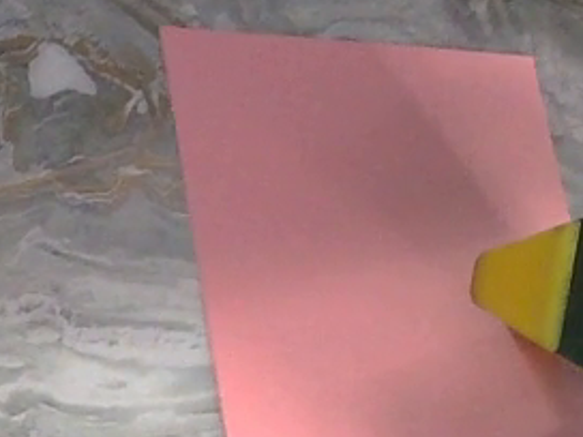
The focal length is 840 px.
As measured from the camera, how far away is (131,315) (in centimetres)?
24.6

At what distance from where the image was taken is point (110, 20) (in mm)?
264

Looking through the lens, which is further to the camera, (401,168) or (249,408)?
(401,168)

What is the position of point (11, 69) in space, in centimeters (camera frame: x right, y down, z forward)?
(-8.2, -4.4, 23.9)

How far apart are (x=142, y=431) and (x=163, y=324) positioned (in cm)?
3.2

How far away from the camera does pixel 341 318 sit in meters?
0.296

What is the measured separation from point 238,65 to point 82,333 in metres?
0.111

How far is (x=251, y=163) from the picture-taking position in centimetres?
28.7

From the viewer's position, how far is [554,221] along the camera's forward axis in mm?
382

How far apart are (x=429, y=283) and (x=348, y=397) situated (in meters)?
0.060

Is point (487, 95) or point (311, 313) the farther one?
point (487, 95)

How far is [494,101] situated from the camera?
0.376 metres

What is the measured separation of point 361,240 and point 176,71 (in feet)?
0.298

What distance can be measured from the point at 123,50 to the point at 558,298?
0.483 feet

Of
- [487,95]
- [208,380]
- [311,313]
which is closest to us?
[208,380]

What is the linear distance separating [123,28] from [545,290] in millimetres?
148

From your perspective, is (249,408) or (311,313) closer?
(249,408)

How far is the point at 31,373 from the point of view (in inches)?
8.79

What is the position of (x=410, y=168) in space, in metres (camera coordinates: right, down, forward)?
(0.044, -0.019, 0.334)

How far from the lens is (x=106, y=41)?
0.856 feet

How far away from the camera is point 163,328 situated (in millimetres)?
252

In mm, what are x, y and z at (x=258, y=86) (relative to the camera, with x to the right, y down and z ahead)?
(-12, -46, 296)

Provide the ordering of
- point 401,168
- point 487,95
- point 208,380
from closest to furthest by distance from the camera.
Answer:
point 208,380
point 401,168
point 487,95
